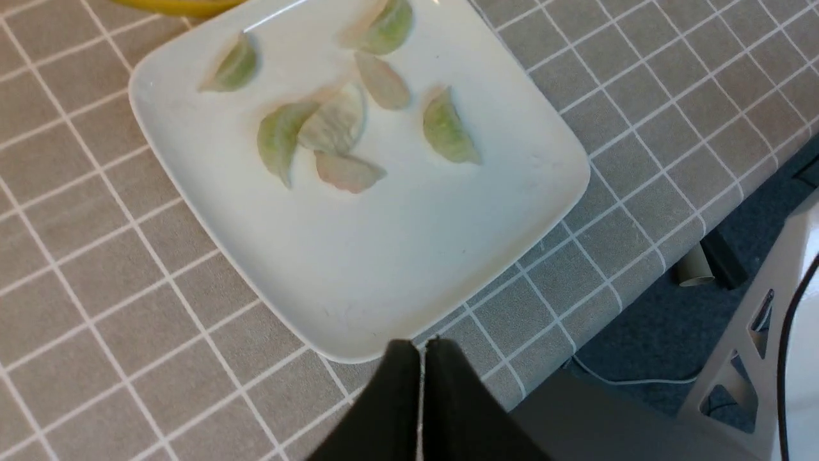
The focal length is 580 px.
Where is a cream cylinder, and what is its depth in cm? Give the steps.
Location: (694, 271)
Edges: (676, 273), (707, 260)
Size in pixels = √((707 - 676)² + (273 - 260)²) = 34 px
Physical size ≈ 7.7 cm
Depth = focal length × physical size / size in pixels = 580 × 7.7 / 34 = 131.4 cm
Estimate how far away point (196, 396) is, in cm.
32.4
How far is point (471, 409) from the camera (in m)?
0.09
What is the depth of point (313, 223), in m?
0.36
